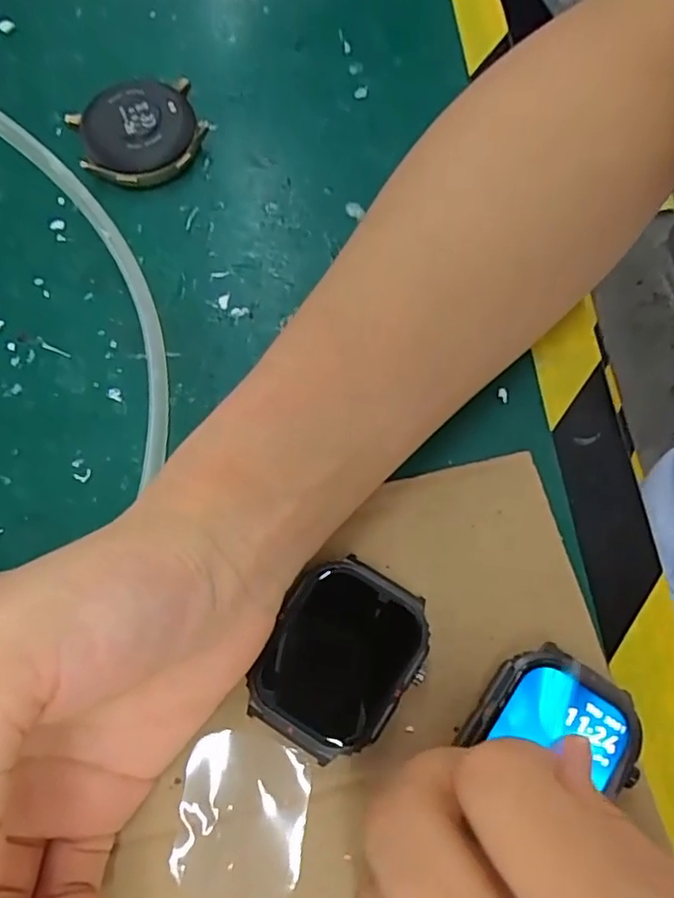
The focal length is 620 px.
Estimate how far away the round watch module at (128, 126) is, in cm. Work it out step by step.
Opposite edges: (64, 122), (208, 123)
Real size: about 5.4 cm
Apparent size = sqrt((208 - 64)^2 + (123 - 122)^2) = 144 px
Depth = focal length * real size / apparent size = 620 * 5.4 / 144 = 23.2 cm
